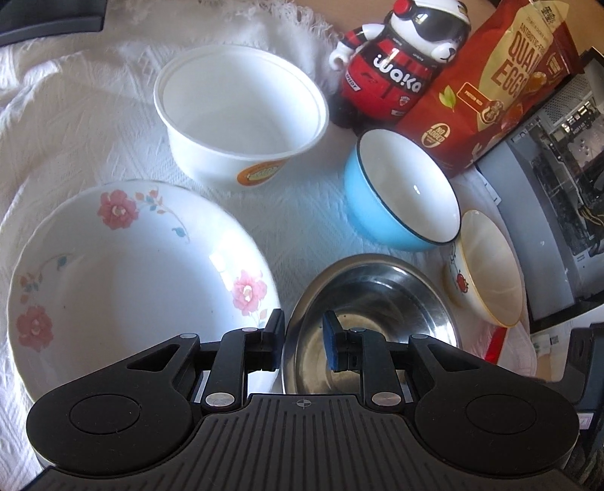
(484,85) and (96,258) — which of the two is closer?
(96,258)

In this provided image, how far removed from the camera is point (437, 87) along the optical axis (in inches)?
11.34

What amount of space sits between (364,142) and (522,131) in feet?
1.40

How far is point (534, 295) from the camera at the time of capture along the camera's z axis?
34.7 cm

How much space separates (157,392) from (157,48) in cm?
34.5

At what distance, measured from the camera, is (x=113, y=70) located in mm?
200

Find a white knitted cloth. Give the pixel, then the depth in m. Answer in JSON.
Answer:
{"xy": [76, 125], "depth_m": 0.184}

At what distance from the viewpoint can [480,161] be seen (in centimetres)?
47.1

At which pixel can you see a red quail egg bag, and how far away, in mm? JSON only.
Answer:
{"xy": [502, 83], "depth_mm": 238}

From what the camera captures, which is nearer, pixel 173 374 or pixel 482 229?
pixel 173 374

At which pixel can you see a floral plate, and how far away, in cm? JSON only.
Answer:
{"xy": [125, 272], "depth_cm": 17.4}

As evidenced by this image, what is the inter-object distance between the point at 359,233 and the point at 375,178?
76 millimetres

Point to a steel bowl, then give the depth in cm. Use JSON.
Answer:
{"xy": [378, 302], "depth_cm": 20.4}

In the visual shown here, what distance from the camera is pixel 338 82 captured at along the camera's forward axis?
0.35m

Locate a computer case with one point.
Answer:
[566, 196]

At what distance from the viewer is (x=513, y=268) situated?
1.058ft

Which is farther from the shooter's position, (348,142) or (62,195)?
(348,142)

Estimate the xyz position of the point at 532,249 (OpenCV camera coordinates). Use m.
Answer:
(0.391, 0.002, 0.362)

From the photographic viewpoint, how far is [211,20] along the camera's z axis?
0.25 m

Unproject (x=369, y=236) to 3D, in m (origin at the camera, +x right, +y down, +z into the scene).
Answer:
(0.068, -0.012, 0.287)

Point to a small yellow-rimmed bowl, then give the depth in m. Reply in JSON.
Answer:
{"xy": [487, 272], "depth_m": 0.341}

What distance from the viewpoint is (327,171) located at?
31.8 cm

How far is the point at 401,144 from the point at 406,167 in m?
0.03
